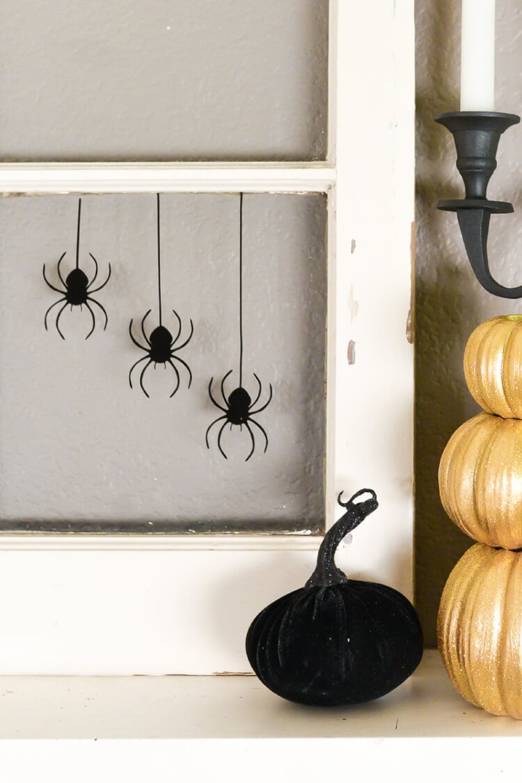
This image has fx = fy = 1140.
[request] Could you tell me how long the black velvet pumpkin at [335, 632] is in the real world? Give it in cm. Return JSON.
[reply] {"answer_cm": 13.6}
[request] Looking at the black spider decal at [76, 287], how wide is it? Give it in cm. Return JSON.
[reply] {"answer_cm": 4.0}
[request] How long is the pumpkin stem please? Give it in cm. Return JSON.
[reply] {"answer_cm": 7.1}
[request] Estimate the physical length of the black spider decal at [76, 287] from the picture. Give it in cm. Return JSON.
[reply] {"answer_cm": 9.9}
